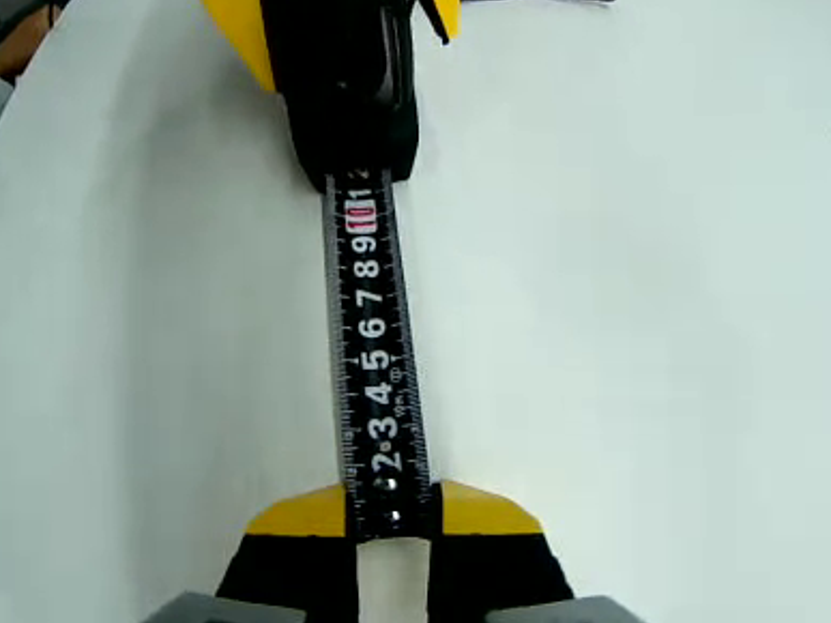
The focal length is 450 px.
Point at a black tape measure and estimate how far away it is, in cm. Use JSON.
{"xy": [385, 467], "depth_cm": 11.6}
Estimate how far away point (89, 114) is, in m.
0.21
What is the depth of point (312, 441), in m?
0.13
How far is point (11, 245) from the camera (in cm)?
17.3
